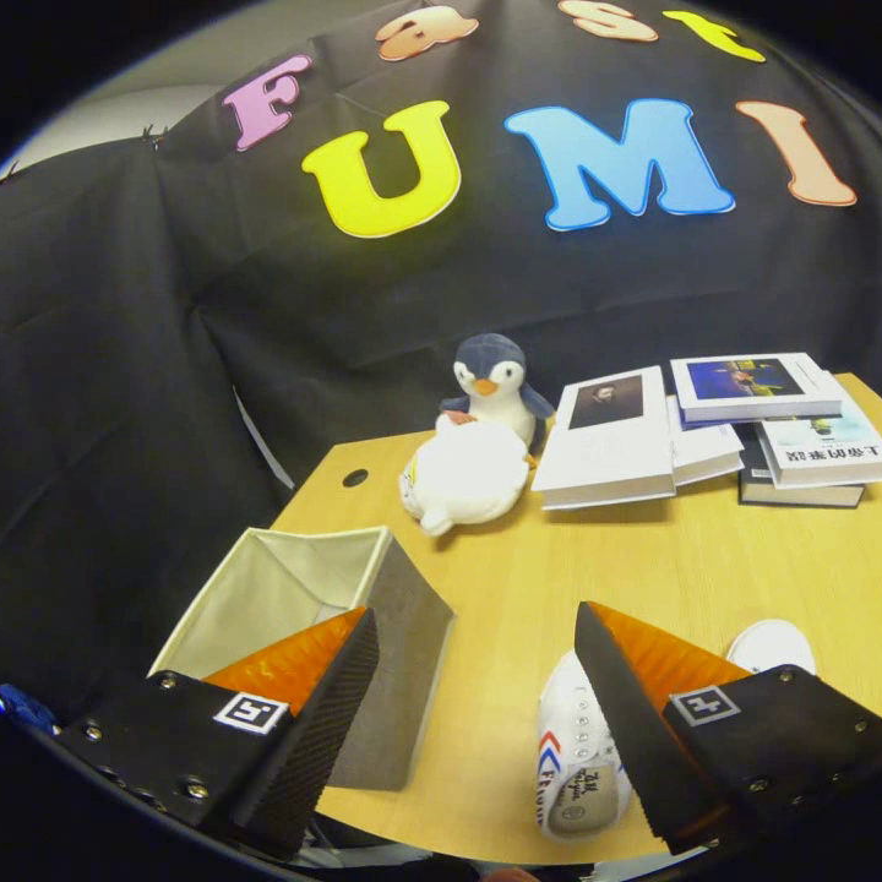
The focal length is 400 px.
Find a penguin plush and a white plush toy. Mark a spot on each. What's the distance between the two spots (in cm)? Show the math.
Penguin plush: pixel (497, 399), depth: about 58.0 cm
White plush toy: pixel (466, 473), depth: about 50.5 cm
Difference across the image: about 12.7 cm
Depth difference = 58.0 - 50.5 = 7.5 cm
Straight-line distance = sqrt(difference across the image^2 + depth difference^2) = sqrt(12.7^2 + 7.5^2) = 14.7 cm
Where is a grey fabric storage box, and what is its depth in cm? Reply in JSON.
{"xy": [292, 577], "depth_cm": 42.7}
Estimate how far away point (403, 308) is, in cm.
76.2
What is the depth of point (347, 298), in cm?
77.0
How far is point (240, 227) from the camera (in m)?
0.67
